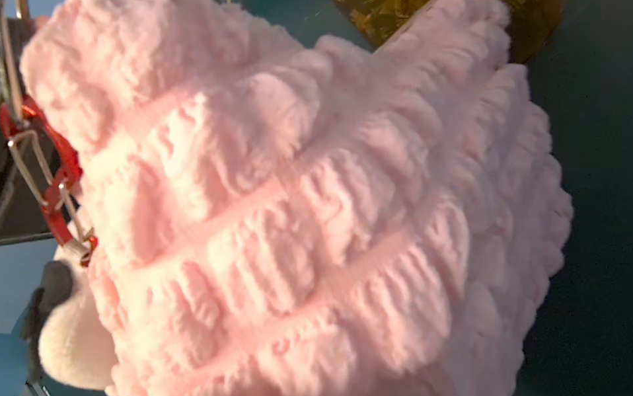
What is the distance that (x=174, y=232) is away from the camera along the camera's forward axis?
0.298ft

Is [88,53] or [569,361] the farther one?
[569,361]

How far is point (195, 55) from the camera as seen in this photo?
0.098 metres

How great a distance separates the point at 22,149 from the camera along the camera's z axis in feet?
0.387

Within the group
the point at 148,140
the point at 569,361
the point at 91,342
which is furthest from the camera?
the point at 569,361

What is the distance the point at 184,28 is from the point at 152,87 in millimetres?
15

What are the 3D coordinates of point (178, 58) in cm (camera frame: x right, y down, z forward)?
(-3.1, -2.9, 9.4)

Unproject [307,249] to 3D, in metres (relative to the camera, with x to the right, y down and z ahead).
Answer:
(-0.003, 0.010, 0.094)

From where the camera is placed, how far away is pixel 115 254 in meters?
0.089

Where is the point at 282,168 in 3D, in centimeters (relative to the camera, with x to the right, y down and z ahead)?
(-0.8, -0.6, 9.7)

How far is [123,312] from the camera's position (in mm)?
93

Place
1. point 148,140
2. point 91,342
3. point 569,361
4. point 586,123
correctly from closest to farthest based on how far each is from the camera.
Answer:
point 148,140
point 91,342
point 569,361
point 586,123

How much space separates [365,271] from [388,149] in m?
0.026

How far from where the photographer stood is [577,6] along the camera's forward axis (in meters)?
0.382

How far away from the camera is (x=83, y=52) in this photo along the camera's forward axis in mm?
90

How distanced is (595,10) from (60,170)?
0.392 metres

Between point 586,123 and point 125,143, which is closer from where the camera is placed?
point 125,143

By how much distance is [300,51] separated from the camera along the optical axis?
0.115 metres

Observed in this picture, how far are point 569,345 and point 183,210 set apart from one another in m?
0.263

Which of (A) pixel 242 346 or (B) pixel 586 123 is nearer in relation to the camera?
(A) pixel 242 346

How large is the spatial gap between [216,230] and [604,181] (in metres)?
0.292

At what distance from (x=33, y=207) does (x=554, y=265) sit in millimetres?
179

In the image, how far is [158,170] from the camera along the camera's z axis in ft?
0.293
